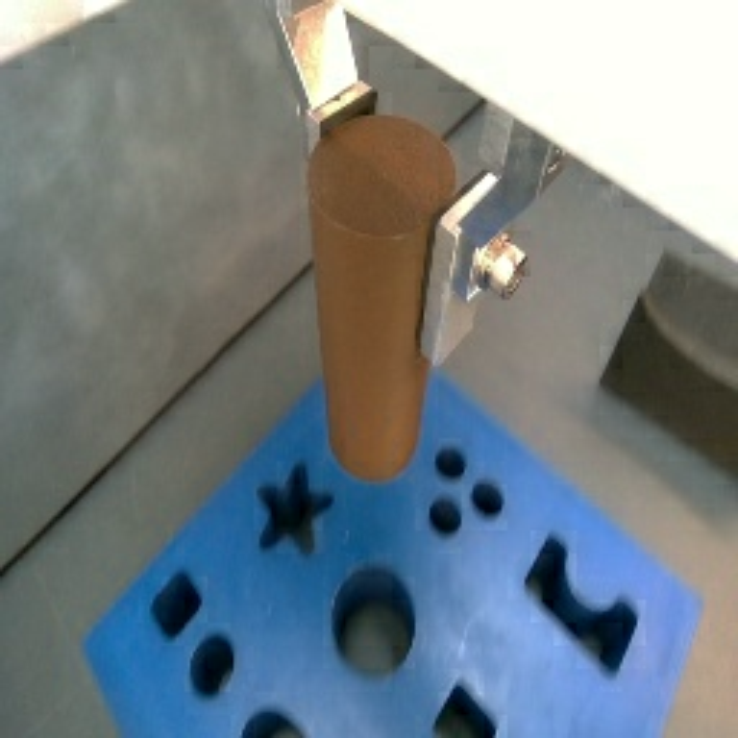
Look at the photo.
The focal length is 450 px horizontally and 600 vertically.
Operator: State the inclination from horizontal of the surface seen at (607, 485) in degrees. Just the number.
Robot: 0
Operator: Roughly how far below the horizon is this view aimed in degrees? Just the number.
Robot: 51
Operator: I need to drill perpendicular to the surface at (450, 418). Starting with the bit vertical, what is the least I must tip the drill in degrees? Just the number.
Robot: 0
